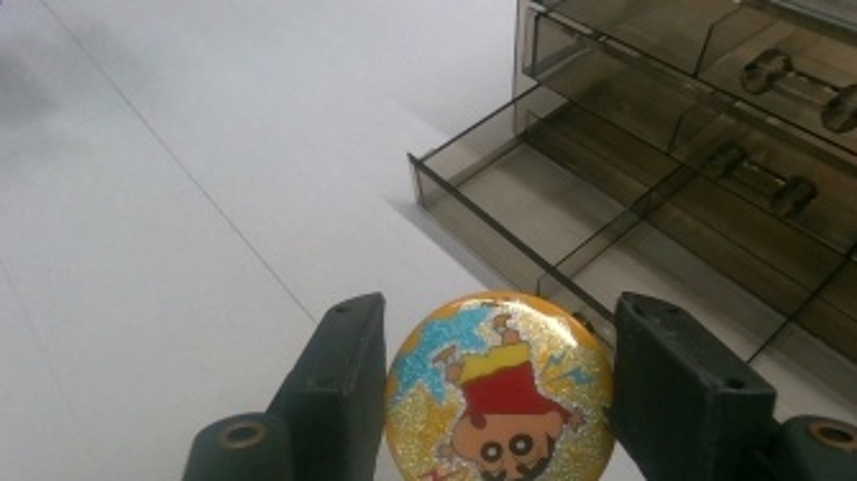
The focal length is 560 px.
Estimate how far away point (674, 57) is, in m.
0.189
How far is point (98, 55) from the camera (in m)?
0.346
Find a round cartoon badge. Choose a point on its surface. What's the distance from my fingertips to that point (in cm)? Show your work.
Where the fingertips would meet: at (495, 339), depth ≈ 11.2 cm
Round cartoon badge: at (500, 377), depth ≈ 8.7 cm
Ahead = object depth − fingertip depth = 8.7 − 11.2 = -2.5 cm
Right of the fingertips ≈ -0.1 cm
Down from the fingertips ≈ 0.5 cm
Distance = √(ahead² + right² + down²) = √((-2.5)² + (-0.1)² + 0.5²) = 2.6 cm
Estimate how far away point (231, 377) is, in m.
0.214
